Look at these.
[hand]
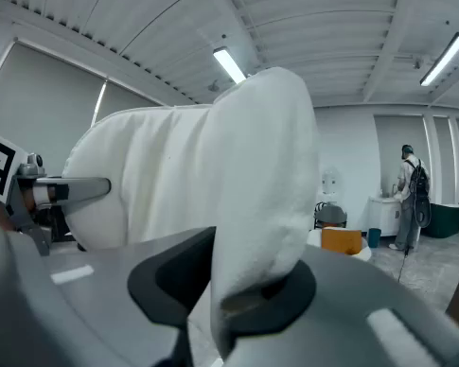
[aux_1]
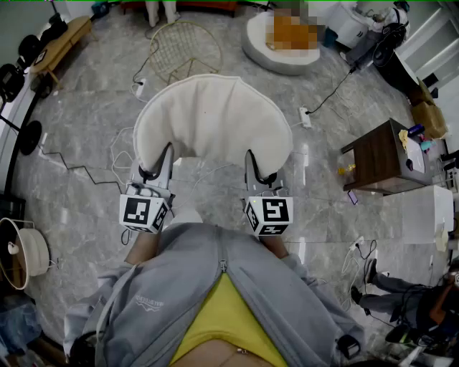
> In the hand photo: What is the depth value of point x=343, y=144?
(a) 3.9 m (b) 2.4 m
(b) 2.4 m
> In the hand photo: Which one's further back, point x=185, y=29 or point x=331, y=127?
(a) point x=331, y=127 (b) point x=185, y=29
(a) point x=331, y=127
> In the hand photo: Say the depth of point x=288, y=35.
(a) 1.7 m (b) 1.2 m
(b) 1.2 m
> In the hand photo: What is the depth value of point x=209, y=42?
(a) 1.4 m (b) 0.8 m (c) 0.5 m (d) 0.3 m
(a) 1.4 m
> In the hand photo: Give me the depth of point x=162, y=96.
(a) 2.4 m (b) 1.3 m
(a) 2.4 m
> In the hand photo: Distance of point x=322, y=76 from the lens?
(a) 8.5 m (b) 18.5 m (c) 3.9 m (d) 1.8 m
(d) 1.8 m
